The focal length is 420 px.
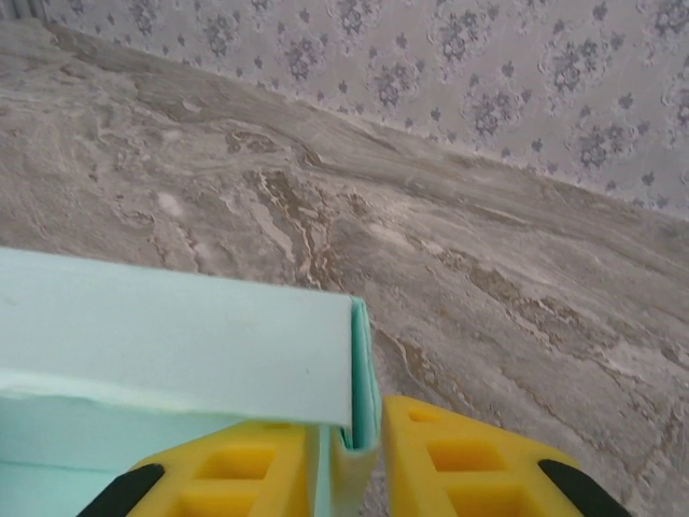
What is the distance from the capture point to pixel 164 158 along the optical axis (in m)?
0.338

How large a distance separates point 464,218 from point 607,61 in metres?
0.222

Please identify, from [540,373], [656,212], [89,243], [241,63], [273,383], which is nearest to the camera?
[273,383]

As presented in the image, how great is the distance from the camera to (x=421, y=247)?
0.988 ft

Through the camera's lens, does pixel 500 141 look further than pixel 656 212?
Yes

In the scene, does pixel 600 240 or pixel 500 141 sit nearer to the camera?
pixel 600 240

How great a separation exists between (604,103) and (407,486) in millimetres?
468

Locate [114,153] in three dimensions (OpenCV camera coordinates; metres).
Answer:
(-0.185, -0.084, 0.333)

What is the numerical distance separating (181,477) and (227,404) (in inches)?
0.58

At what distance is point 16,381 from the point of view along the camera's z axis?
0.073m

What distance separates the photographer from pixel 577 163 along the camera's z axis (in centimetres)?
45.0

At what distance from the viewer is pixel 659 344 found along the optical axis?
10.31 inches

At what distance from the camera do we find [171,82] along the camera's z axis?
469mm

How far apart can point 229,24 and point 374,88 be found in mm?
198

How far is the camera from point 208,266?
0.822 ft

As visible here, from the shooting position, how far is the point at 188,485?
0.194 feet

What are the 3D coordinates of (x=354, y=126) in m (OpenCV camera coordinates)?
(0.009, -0.143, 0.454)

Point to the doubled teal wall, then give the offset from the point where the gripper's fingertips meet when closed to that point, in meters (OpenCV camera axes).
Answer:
(361, 366), offset (0.002, -0.012, -0.003)
